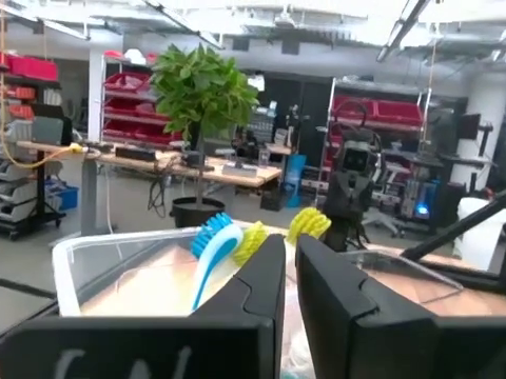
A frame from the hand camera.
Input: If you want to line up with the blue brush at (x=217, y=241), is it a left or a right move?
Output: left
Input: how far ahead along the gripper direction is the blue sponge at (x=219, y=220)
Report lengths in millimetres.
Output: 293 millimeters
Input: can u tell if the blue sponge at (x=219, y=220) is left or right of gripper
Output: left
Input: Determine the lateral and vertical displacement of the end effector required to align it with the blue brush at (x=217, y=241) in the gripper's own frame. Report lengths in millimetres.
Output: left: 62 millimeters / down: 135 millimeters
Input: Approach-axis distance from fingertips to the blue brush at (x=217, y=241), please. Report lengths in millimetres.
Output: 260 millimeters
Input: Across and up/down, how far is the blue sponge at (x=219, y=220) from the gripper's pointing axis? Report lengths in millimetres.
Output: left: 63 millimeters / down: 123 millimeters
